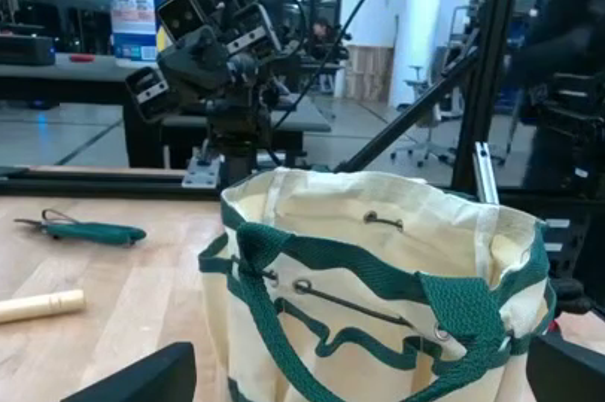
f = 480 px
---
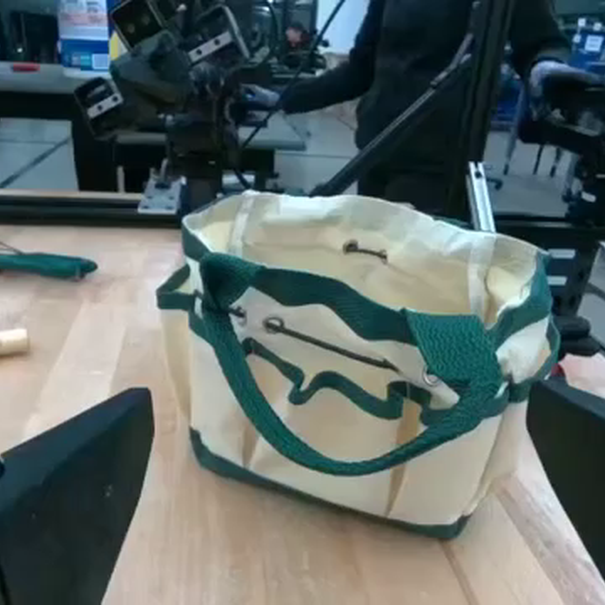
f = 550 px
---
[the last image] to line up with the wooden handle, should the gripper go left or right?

left

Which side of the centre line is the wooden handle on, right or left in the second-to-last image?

left

